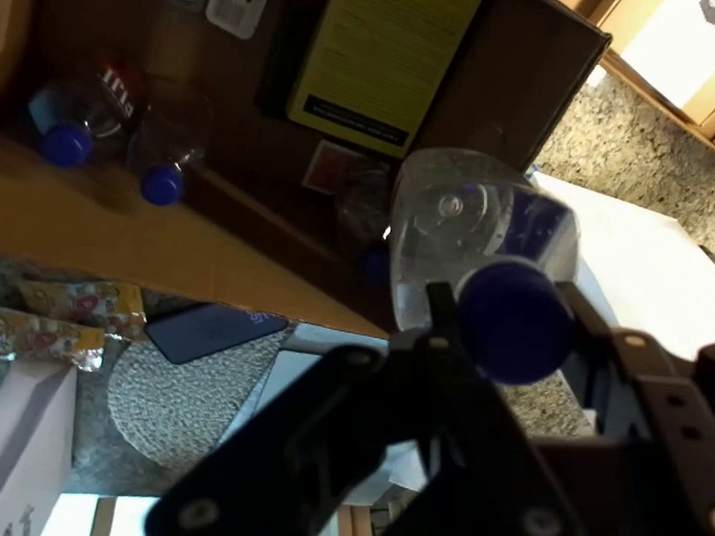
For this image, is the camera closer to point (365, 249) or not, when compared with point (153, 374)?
Yes.
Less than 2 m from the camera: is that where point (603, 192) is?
Yes.
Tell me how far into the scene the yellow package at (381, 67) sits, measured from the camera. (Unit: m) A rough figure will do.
About 0.57 m.
